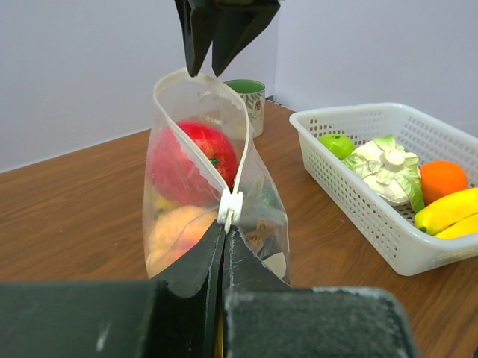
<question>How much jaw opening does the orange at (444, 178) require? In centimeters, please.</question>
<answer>6.6 centimeters</answer>
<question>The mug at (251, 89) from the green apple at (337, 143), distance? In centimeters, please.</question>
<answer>24.4 centimeters</answer>
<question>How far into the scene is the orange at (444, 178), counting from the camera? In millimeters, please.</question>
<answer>438 millimeters</answer>
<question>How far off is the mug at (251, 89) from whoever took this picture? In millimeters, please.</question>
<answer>644 millimeters</answer>
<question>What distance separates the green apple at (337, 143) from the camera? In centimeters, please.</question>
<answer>50.6 centimeters</answer>
